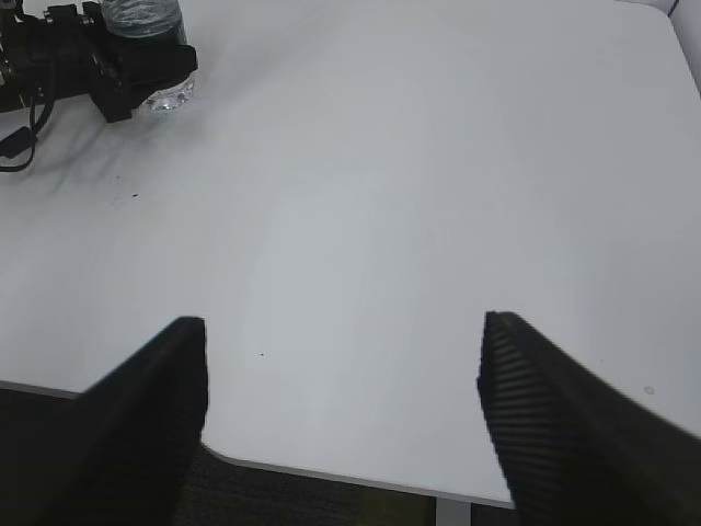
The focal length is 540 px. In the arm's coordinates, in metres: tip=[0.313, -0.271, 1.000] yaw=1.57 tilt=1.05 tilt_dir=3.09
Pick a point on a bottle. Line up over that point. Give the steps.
Bottle: pixel (145, 22)
Where the gripper would land: (306, 524)
Gap right in the image ~ -0.142 m
Gap up in the image ~ 0.349 m
Image right, in the arm's axes = (cos(yaw), sin(yaw)) = (cos(1.57), sin(1.57)) = (0.001, 1.000)
Image up, in the arm's axes = (-sin(yaw), cos(yaw)) = (-1.000, 0.001)
Move = gap right * image right + gap up * image up = -0.142 * (0.001, 1.000) + 0.349 * (-1.000, 0.001) = (-0.349, -0.142) m
Target = tip + move = (0.313, -0.271) + (-0.349, -0.142) = (-0.036, -0.413) m
Distance to move = sqrt((-0.349)**2 + (-0.142)**2) = 0.377 m
Lined up before the move (within 0.02 m)? 0.377 >= 0.02, so no
